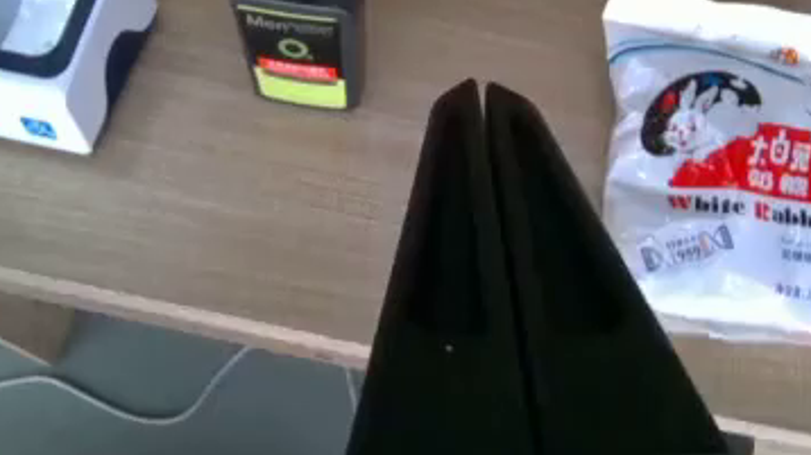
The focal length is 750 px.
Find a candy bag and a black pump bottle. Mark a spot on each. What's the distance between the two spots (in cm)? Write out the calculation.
Candy bag: at (726, 161), depth ≈ 41.4 cm
Black pump bottle: at (297, 28), depth ≈ 37.4 cm
Difference across the image ≈ 24.2 cm
Depth difference = 41.4 − 37.4 = 4.0 cm
Straight-line distance = √(difference across the image² + depth difference²) = √(24.2² + 4.0²) = 24.5 cm
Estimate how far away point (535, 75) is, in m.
0.475
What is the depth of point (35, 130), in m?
0.407
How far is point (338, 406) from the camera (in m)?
1.035
